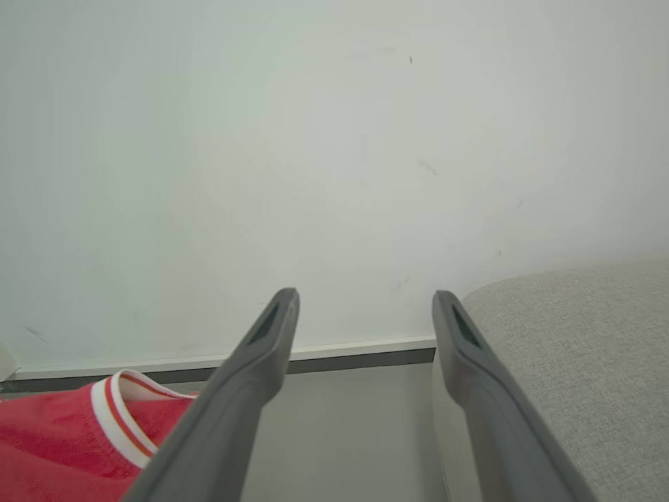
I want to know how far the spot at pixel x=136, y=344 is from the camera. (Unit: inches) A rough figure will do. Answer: 31 in
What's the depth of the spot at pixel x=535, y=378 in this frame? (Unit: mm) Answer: 254 mm
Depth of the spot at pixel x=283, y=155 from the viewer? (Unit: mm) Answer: 589 mm
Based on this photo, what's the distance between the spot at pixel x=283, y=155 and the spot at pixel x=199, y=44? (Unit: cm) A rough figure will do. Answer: 19 cm
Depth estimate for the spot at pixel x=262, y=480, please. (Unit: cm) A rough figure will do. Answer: 56 cm
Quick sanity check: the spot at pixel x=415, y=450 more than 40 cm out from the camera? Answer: yes
